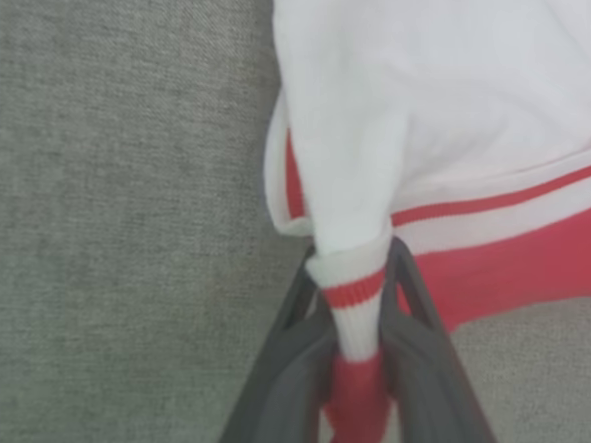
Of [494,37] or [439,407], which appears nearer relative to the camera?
[439,407]

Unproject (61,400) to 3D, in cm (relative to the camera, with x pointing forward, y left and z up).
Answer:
(13.7, 5.9, -4.6)

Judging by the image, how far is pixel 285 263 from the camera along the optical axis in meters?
0.153

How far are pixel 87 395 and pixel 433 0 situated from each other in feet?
0.465

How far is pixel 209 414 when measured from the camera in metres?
0.147

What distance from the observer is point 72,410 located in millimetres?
138

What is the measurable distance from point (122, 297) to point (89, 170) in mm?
35

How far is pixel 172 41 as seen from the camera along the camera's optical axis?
147mm

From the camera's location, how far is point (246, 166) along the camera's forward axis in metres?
0.151

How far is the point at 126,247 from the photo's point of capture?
0.143m

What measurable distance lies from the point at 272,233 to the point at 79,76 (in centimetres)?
6.6

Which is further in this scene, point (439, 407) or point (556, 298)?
point (556, 298)

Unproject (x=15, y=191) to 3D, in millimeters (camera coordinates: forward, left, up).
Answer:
(138, 70, 8)

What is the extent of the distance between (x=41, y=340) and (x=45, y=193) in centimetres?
3.8

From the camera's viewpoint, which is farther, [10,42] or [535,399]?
[535,399]

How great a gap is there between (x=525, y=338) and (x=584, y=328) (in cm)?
3.0

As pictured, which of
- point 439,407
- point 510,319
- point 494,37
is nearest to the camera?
point 439,407

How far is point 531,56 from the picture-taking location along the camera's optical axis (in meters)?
0.138

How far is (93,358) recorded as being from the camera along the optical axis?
0.139 m

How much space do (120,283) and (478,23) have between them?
0.406 ft

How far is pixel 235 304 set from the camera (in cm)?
14.9

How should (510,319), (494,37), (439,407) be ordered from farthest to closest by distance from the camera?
1. (510,319)
2. (494,37)
3. (439,407)

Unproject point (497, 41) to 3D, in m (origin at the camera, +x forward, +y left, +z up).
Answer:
(0.135, -0.059, 0.053)
